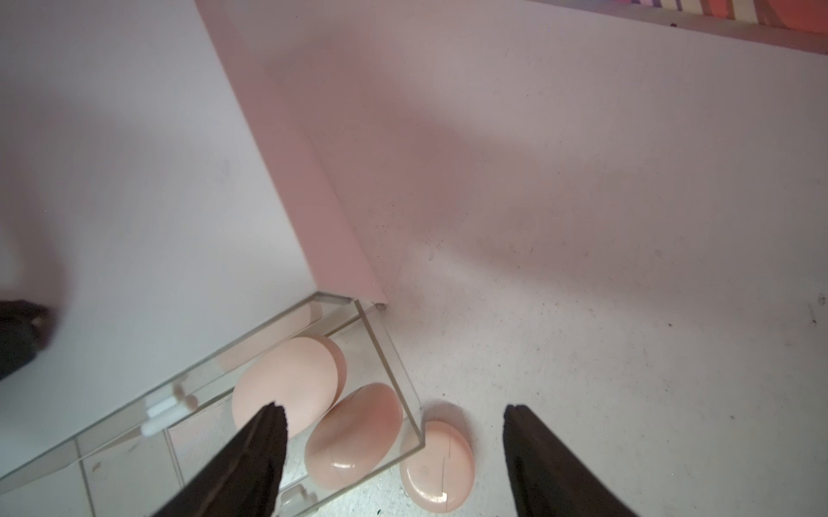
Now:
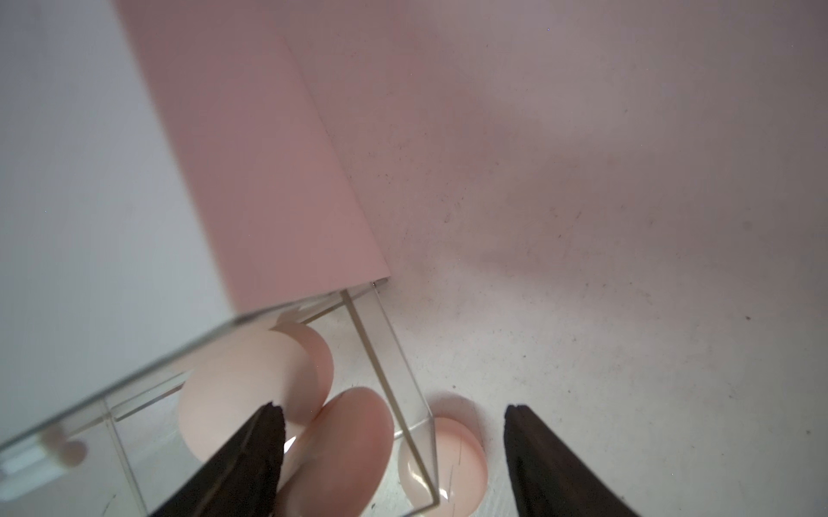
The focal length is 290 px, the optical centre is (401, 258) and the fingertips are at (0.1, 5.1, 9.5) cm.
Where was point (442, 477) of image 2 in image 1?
[435, 470]
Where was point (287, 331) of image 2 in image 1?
[317, 339]
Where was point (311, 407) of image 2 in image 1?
[327, 404]
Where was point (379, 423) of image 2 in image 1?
[390, 410]
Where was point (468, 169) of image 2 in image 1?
[445, 218]
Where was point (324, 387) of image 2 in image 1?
[338, 388]
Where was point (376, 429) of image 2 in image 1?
[387, 415]
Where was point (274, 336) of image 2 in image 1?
[308, 342]
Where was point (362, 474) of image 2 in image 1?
[373, 452]
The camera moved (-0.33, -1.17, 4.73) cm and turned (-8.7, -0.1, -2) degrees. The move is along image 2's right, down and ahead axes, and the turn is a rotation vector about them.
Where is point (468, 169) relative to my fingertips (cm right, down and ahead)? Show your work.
In image 1: (445, 218)
Lens distortion: small
With the camera's turn undone = (445, 218) rotated by (8.7, 0.1, 2) degrees = (449, 173)
Shift in x = 449 − 468 = -19 px
Pixels from centre = 449 − 401 = 48 px
Depth = (focal length × move right − pixels from centre × move ahead) / shift = (290 × (-0.33) − 48 × 4.73) / (-19) = (-95.7 − 227.04) / (-19) = -322.74 / (-19) = 17.0 cm
Right of the camera ≈ 3.9 cm
Down from the camera ≈ -4.9 cm
From the fingertips = (right, down, depth) − fingertips = (3.9, -4.9, 17.0) − (0.1, 5.1, 9.5) = (3.8, -10.0, 7.5) cm
Would closing now pinch that exact spot? no
